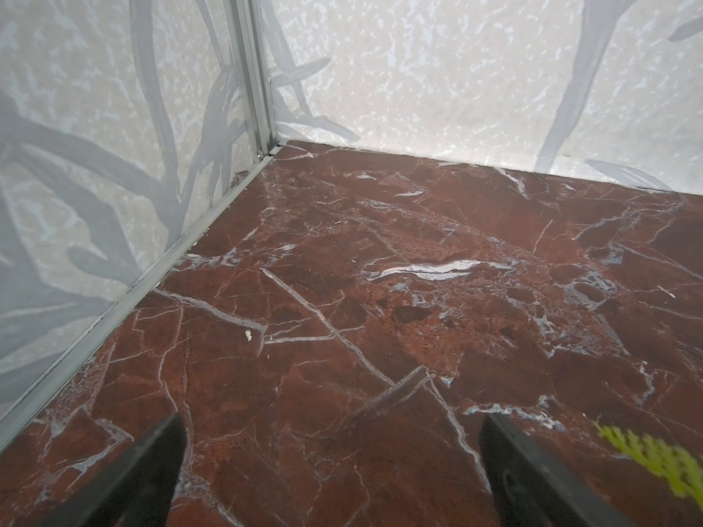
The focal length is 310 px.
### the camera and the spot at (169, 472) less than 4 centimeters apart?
Nope

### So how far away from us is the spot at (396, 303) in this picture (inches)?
Depth: 9.5 inches.

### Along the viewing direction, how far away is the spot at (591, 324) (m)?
Depth: 0.234 meters.

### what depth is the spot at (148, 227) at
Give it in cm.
It's 31.4 centimeters away.

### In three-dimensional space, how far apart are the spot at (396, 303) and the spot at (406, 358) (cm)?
Around 4.4 centimeters.

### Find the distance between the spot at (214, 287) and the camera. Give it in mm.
248 millimeters, roughly.

